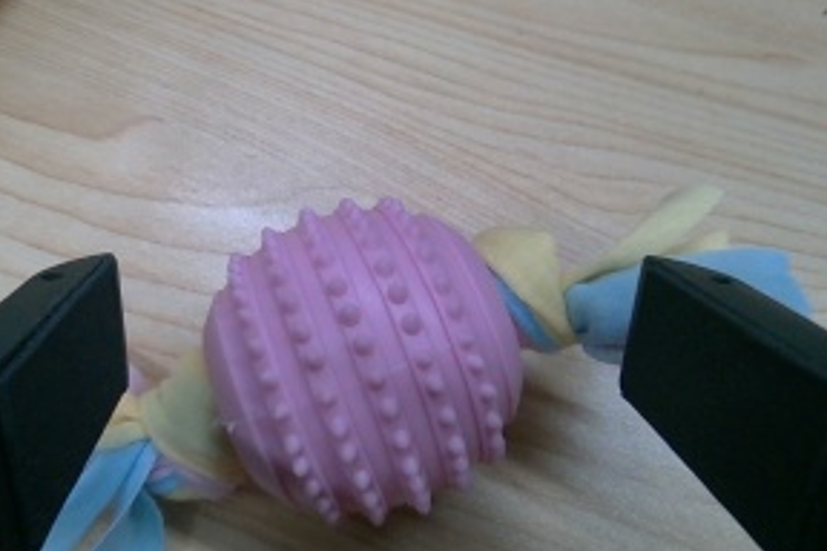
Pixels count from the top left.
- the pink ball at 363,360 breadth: 0.048 metres
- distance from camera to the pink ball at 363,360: 0.089 metres
